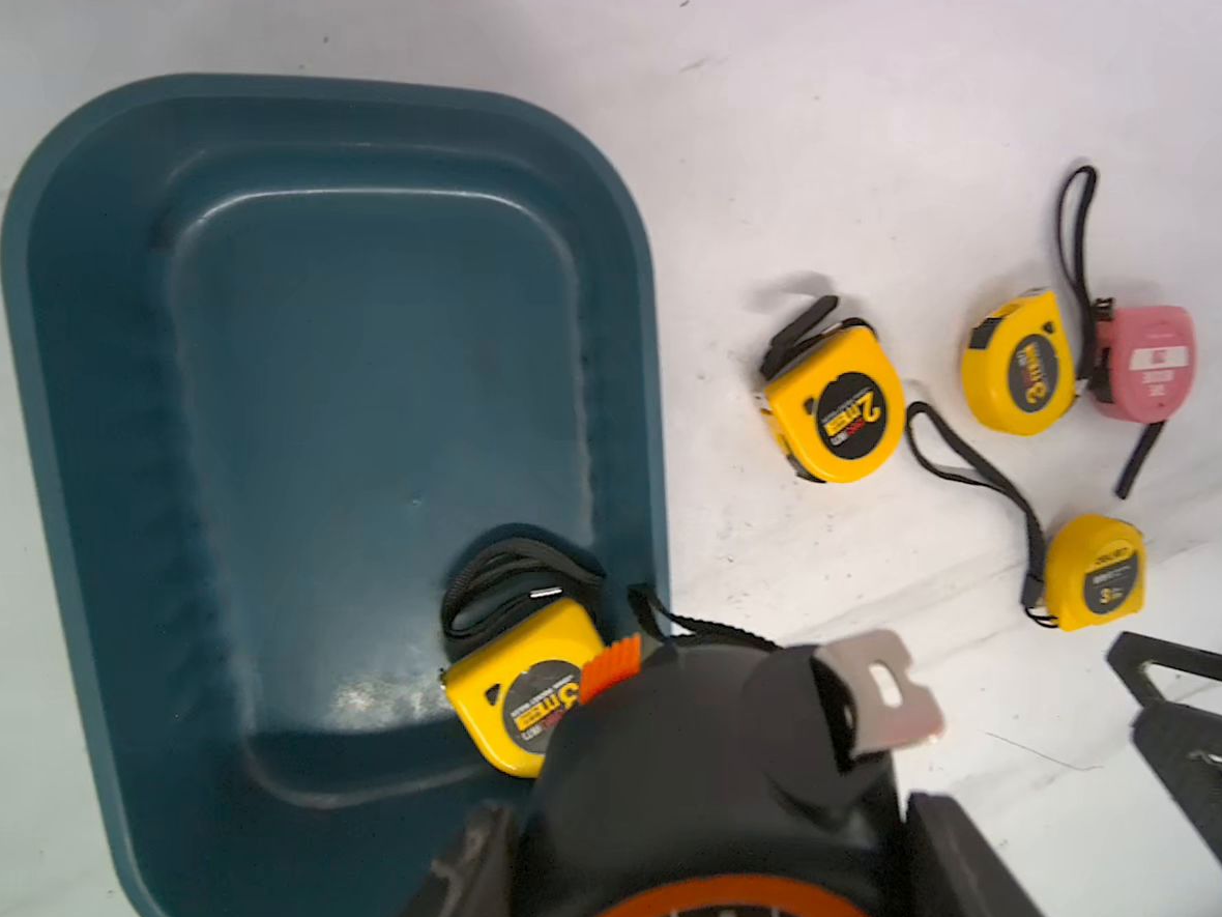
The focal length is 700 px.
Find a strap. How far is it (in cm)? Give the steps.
Pixel: (520, 571)
Edges: (440, 611), (588, 567)
Apparent size = sqrt((588 - 440)^2 + (611 - 567)^2) = 154 px
True size: about 5.9 cm
Depth = focal length * true size / apparent size = 700 * 5.9 / 154 = 26.8 cm
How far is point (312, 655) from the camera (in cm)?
26.2
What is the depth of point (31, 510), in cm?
22.7
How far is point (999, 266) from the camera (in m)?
0.348
